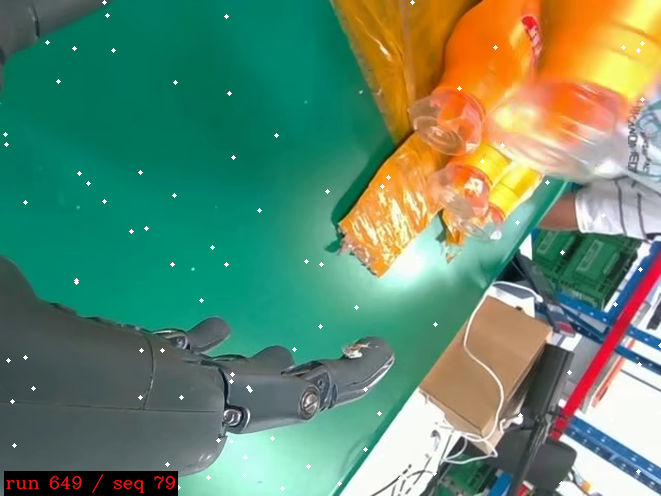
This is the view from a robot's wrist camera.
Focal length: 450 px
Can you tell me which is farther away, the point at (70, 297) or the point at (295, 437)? I think the point at (295, 437).
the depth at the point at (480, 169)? That's 409 mm.
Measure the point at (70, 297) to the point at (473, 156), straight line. Somewhere around 344 mm.
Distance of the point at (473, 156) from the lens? The depth is 413 mm.
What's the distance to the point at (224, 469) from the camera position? 444 mm or so.
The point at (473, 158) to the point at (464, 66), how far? The distance is about 83 mm.
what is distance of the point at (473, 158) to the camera Roughly 412 mm.
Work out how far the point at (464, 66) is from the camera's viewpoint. 365 mm, roughly.
